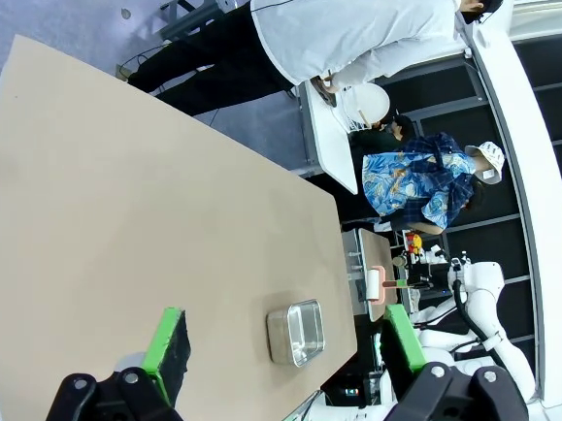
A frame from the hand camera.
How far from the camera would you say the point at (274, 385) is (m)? 0.64m.
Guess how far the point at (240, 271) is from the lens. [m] Around 0.64m.
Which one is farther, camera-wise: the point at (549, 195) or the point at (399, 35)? Probably the point at (549, 195).
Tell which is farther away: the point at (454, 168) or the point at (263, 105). It would be the point at (263, 105).
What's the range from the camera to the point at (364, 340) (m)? 2.02m or so.
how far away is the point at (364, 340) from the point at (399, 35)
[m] Around 1.71m.
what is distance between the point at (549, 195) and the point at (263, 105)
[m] My estimate is 3.59m.
